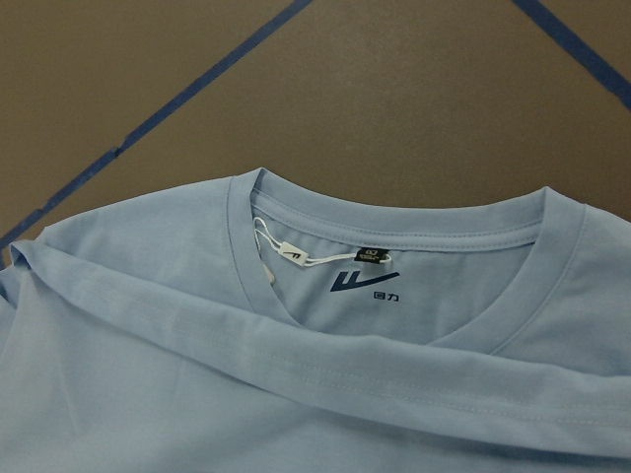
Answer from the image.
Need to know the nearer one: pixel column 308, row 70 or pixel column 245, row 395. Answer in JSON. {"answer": "pixel column 245, row 395"}
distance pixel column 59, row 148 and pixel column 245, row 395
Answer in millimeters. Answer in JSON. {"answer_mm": 244}
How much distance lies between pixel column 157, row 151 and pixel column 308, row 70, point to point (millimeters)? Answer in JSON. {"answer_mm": 119}
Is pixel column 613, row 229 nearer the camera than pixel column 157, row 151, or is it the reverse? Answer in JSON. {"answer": "pixel column 613, row 229"}
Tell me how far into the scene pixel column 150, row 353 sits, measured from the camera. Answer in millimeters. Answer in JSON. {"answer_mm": 280}
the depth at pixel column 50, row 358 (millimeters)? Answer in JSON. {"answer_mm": 305}
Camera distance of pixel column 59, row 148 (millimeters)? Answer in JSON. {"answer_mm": 353}
